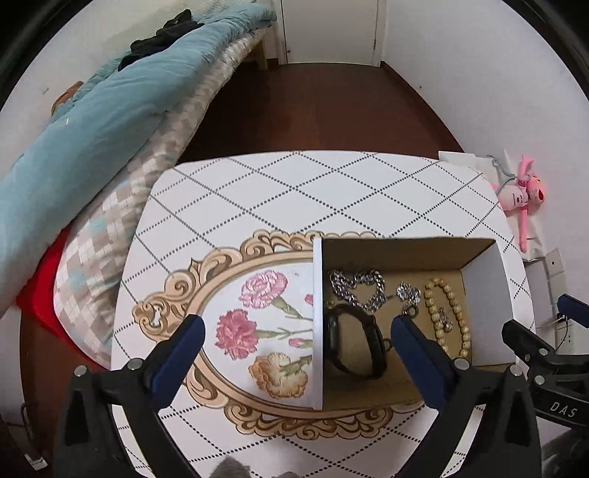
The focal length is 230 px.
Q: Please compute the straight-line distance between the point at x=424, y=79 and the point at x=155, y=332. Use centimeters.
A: Straight line: 170 cm.
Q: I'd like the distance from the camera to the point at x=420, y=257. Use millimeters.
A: 181 mm from the camera.
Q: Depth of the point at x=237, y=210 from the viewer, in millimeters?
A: It's roughly 259 mm from the lens.
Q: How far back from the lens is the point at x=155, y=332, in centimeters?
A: Roughly 20 cm from the viewpoint.
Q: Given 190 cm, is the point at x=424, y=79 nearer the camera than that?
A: Yes.
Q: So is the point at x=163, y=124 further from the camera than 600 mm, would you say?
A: No.
